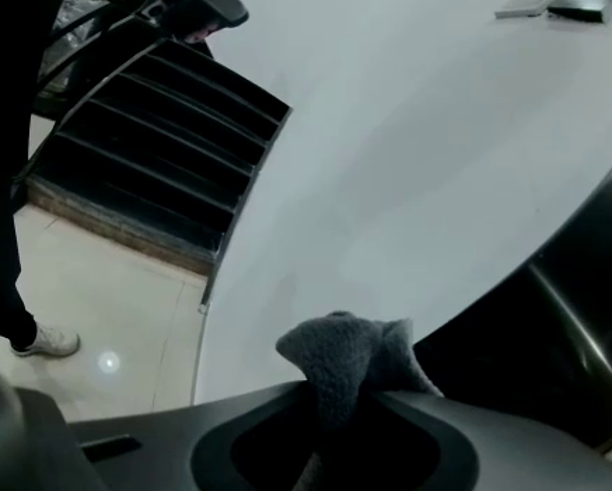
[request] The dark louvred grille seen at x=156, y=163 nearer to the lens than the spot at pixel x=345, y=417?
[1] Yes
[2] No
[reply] 2
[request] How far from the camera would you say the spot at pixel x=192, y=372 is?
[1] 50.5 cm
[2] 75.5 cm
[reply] 2
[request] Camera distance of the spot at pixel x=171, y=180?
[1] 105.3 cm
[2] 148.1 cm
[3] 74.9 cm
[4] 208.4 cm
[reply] 1
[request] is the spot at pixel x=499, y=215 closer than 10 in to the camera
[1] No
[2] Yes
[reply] 2
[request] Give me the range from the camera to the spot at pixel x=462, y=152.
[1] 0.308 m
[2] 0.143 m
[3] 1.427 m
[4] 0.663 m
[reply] 2
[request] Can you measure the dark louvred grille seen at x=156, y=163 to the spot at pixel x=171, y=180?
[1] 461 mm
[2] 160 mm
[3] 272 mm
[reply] 2
